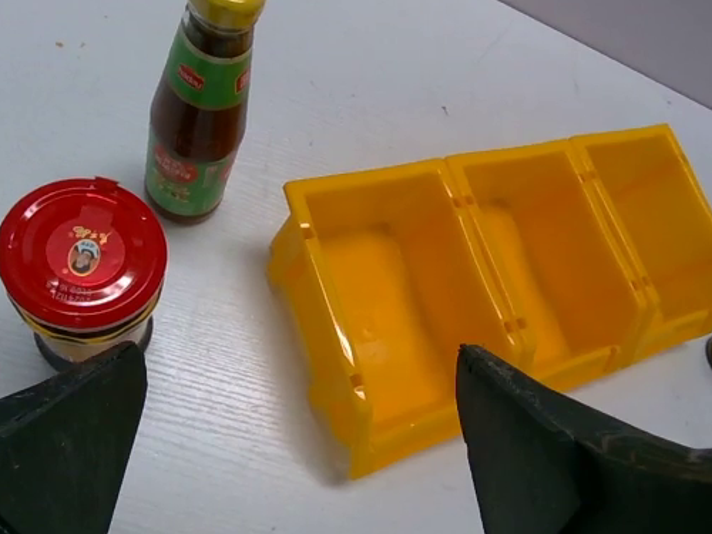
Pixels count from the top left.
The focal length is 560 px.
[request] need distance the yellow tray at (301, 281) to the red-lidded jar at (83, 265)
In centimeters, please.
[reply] ~15.2 centimeters
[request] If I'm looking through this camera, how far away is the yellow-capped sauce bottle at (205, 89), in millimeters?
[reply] The depth is 260 millimeters.
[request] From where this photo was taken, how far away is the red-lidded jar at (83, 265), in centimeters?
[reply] Somewhere near 21.6 centimeters.
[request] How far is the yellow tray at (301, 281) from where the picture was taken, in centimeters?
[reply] The camera is 34.8 centimeters from the yellow tray at (301, 281).
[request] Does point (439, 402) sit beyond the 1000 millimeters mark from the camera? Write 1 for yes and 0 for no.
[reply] 0
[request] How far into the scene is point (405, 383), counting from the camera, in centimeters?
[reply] Looks like 39.9 centimeters.
